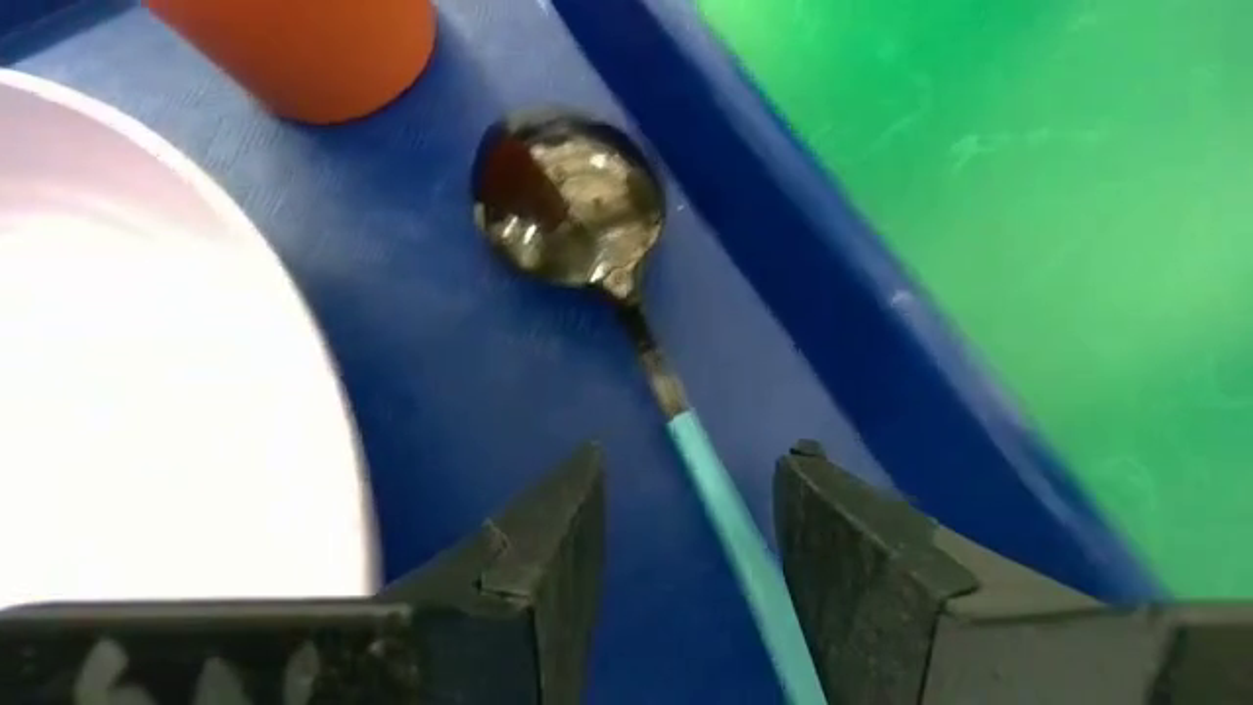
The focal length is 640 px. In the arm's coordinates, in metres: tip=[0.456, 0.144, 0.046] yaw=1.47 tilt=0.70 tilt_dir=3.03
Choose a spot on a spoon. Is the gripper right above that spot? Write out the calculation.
Spoon: at (598, 257)
Going straight down, the gripper lands at: (676, 495)
Error right in the picture ≈ -0.017 m
Error up in the picture ≈ 0.051 m
Picture right, in the arm's axes = (cos(yaw), sin(yaw)) = (cos(1.47), sin(1.47)) = (0.101, 0.995)
Picture up, in the arm's axes = (-sin(yaw), cos(yaw)) = (-0.995, 0.101)
Move = error right * picture right + error up * picture up = -0.017 * (0.101, 0.995) + 0.051 * (-0.995, 0.101) = (-0.052, -0.012) m
Goal = tip + move = (0.456, 0.144) + (-0.052, -0.012) = (0.404, 0.132) m
Distance to move = sqrt((-0.052)^2 + (-0.012)^2) = 0.053 m
Lined up (within 0.02 m)? 0.053 >= 0.02, so no
